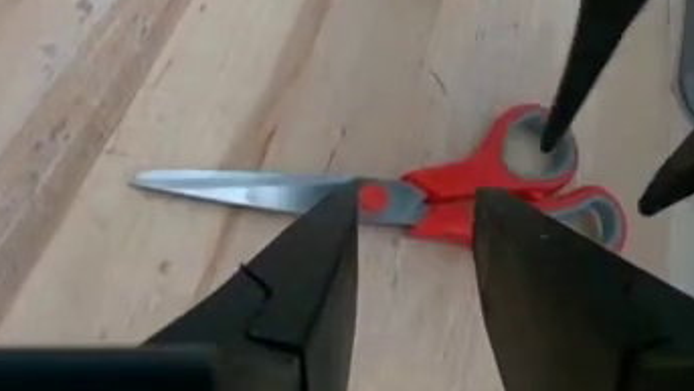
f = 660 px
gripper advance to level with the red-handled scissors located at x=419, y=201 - 0.117 metres
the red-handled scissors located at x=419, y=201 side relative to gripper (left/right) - Right
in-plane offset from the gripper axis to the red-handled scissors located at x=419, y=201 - Right by 0.015 metres, then down by 0.063 metres
